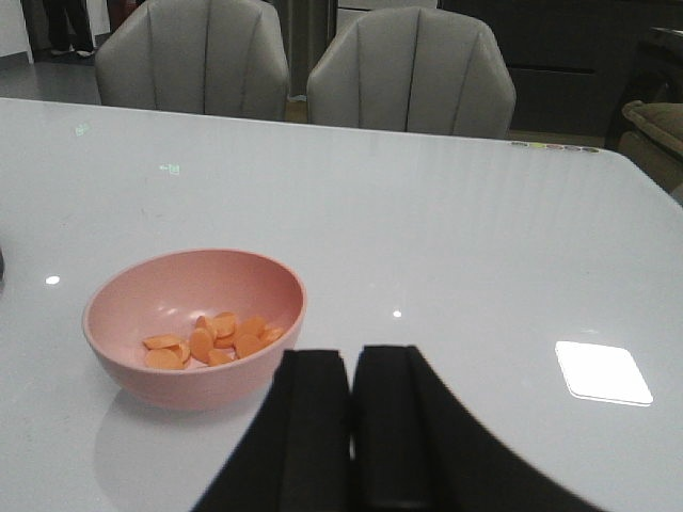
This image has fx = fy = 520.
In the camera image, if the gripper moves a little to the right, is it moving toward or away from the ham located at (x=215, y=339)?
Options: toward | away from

away from

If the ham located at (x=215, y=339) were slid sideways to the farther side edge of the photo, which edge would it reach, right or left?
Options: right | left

right

